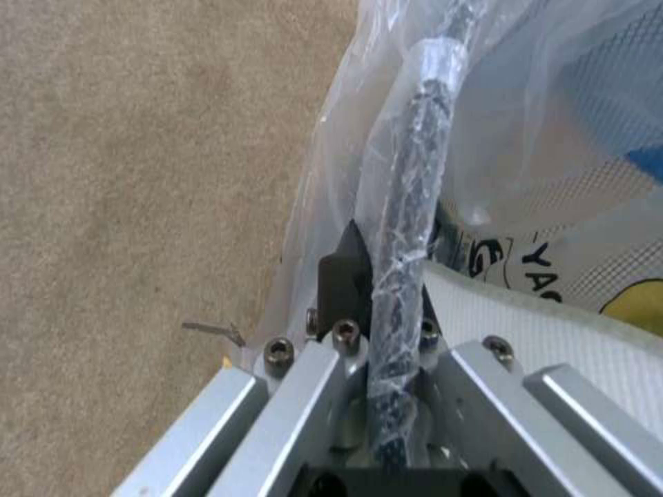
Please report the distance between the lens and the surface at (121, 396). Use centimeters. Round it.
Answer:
33 cm
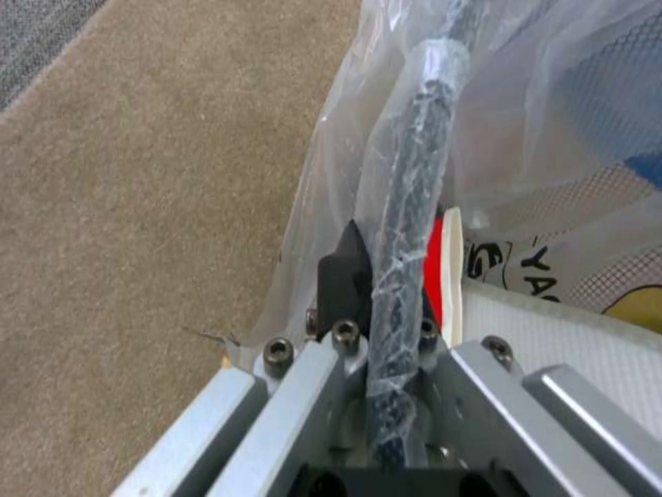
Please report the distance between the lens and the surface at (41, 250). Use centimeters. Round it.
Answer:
31 cm
